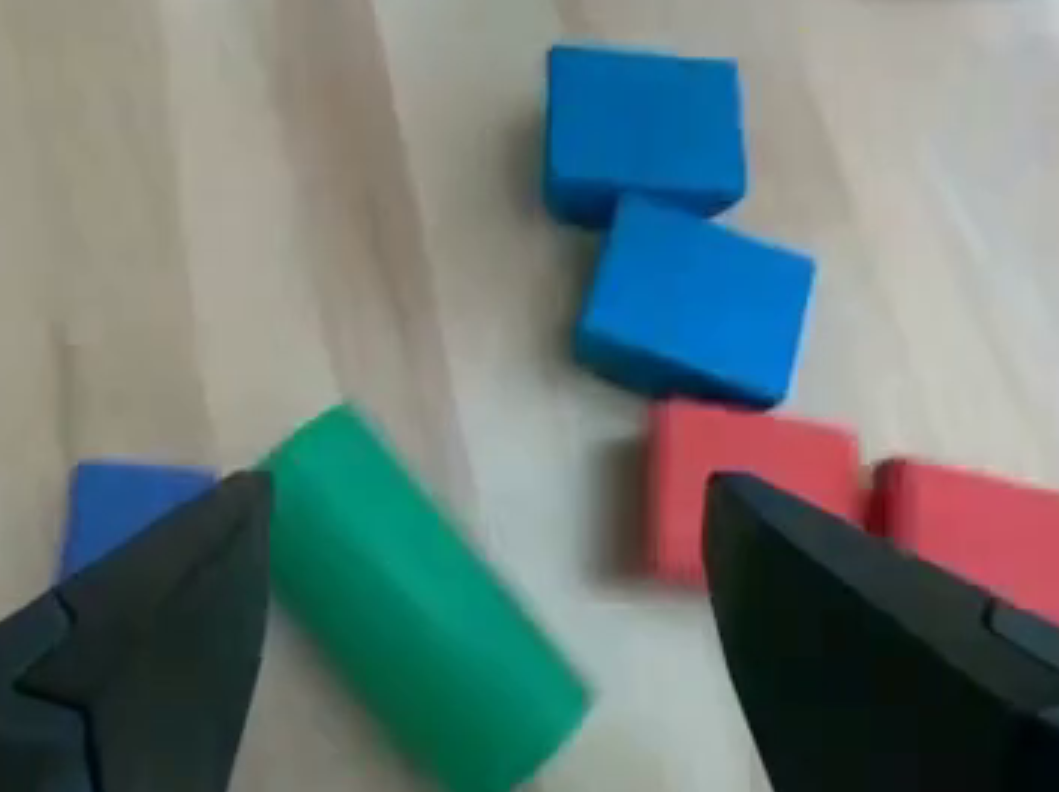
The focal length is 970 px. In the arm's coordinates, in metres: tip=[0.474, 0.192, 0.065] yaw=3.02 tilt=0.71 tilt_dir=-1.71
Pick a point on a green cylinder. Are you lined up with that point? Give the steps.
Green cylinder: at (421, 604)
Spot straight below the gripper: (464, 556)
Offset right in the image ≈ -0.007 m
Offset up in the image ≈ -0.007 m
Image right, in the arm's axes = (cos(yaw), sin(yaw)) = (cos(3.02), sin(3.02)) = (-0.993, 0.121)
Image up, in the arm's axes = (-sin(yaw), cos(yaw)) = (-0.121, -0.993)
Move = offset right * image right + offset up * image up = -0.007 * (-0.993, 0.121) + (-0.007) * (-0.121, -0.993) = (0.008, 0.006) m
Target = tip + move = (0.474, 0.192) + (0.008, 0.006) = (0.482, 0.198) m
Length of the move = sqrt(0.008^2 + 0.006^2) = 0.010 m
Lined up (within 0.02 m)? 0.010 < 0.02, so yes
